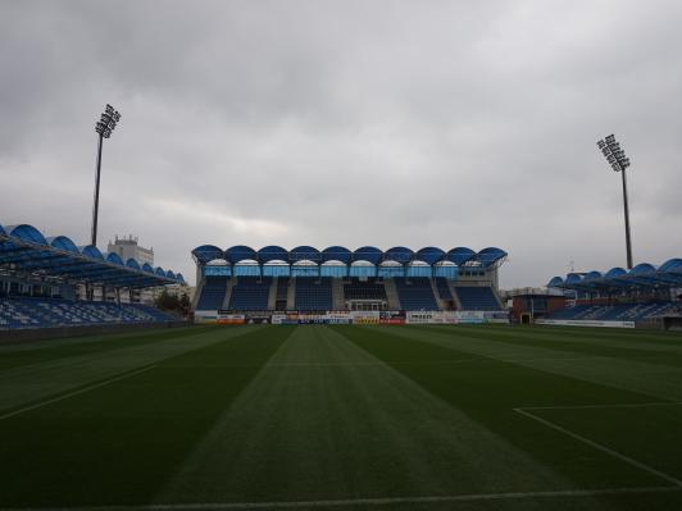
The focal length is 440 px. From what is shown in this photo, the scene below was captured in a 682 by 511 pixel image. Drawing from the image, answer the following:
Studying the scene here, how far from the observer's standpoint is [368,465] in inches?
227

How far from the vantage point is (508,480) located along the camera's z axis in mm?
5213

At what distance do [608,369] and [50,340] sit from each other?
35.1 m

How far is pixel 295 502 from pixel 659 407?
8212mm

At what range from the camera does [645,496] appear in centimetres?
476

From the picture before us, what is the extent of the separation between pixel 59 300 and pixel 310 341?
31.7 metres

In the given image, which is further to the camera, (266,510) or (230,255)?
(230,255)

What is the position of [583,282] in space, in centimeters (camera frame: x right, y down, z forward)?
(3434, 385, 6192)

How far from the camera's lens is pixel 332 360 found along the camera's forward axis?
18062 millimetres

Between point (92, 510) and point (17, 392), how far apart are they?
29.1 ft

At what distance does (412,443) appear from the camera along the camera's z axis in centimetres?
670

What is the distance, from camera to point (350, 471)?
5.53m

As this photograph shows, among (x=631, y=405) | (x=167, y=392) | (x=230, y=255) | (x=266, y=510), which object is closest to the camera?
(x=266, y=510)

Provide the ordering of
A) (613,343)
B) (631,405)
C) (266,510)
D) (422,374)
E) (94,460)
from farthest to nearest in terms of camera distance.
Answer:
1. (613,343)
2. (422,374)
3. (631,405)
4. (94,460)
5. (266,510)

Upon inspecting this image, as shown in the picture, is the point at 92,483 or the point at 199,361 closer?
the point at 92,483

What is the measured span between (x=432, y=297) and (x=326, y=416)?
70796mm

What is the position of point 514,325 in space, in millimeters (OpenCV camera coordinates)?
(22564, 9196, 56956)

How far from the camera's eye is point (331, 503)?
4643 mm

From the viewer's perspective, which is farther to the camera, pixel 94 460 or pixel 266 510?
pixel 94 460

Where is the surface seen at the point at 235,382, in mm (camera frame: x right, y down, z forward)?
(-3063, 3685, 12750)

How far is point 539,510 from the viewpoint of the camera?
4.46m

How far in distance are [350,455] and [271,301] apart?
2800 inches

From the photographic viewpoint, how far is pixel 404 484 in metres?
5.12
